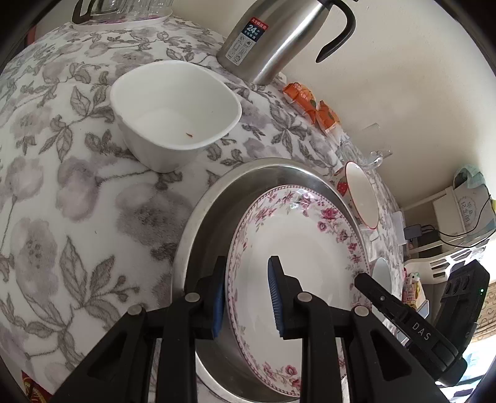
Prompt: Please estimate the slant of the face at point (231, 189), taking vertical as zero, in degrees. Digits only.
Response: 65

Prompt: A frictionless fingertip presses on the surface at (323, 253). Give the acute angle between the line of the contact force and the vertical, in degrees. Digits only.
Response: 15

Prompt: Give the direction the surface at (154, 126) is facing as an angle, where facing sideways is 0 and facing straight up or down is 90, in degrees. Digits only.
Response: 89

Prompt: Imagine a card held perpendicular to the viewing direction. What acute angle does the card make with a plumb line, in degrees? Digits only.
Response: 52

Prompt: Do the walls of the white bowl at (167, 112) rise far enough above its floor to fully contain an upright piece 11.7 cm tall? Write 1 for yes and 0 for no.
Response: 0

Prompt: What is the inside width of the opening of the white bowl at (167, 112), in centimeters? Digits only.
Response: 10.6

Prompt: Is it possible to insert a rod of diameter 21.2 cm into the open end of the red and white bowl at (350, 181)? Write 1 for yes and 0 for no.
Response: 0

